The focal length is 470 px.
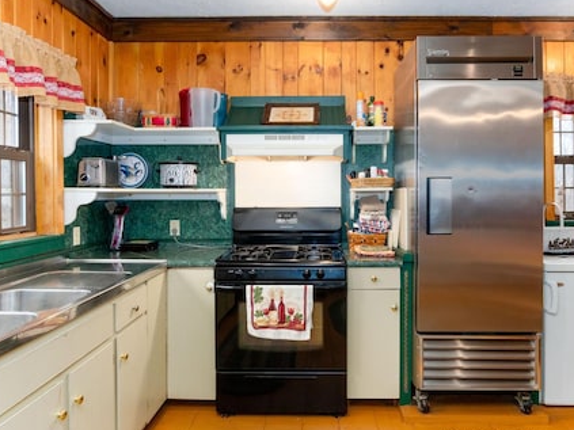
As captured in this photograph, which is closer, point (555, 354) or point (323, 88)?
point (555, 354)

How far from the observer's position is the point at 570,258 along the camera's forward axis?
112 inches

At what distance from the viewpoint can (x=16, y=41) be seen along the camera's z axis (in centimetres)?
227

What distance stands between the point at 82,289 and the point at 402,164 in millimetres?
1966

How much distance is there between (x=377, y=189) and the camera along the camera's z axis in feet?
9.95

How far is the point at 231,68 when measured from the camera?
3380 mm

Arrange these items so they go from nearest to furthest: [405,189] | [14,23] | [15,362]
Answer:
[15,362] < [14,23] < [405,189]

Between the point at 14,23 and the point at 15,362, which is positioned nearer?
the point at 15,362

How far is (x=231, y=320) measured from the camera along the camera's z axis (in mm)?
2662

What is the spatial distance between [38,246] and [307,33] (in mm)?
2197

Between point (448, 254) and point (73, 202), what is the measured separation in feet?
7.16

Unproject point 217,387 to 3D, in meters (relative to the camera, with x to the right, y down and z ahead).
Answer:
(-0.39, 0.97, 2.71)

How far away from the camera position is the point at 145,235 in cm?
347

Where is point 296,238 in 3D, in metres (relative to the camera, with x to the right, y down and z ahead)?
(0.07, 0.16, 3.30)

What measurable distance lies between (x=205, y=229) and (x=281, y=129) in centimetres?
93

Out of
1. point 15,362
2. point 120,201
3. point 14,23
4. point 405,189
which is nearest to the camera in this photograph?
point 15,362

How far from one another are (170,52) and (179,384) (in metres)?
2.26

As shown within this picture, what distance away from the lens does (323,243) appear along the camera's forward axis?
328 cm

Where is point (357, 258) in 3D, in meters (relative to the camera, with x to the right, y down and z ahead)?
(0.42, 0.25, 2.77)

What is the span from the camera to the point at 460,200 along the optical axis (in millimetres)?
2585

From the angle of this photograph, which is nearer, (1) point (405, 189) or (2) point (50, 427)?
(2) point (50, 427)

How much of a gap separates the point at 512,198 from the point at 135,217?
252 cm

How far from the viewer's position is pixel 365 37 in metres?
3.28
